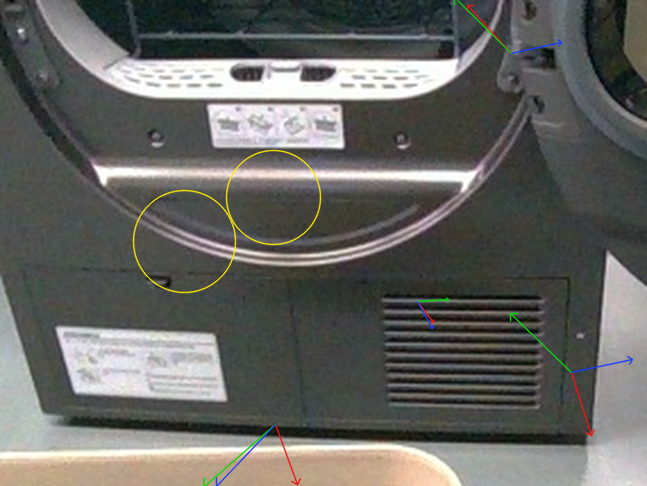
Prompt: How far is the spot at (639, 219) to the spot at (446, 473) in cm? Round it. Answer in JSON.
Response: {"value_cm": 29}

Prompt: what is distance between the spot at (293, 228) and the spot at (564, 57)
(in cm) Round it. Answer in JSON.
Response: {"value_cm": 32}

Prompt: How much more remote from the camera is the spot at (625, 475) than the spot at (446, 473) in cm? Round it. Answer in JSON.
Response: {"value_cm": 30}

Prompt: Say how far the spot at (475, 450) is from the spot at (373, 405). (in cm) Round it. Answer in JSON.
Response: {"value_cm": 12}

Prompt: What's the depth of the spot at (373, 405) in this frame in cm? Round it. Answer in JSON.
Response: {"value_cm": 94}

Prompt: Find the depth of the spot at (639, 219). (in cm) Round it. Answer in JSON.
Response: {"value_cm": 71}

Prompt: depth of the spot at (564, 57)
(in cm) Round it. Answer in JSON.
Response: {"value_cm": 65}

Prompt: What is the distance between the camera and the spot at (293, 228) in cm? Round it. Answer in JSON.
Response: {"value_cm": 87}

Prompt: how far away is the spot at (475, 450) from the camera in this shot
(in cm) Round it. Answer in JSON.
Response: {"value_cm": 93}

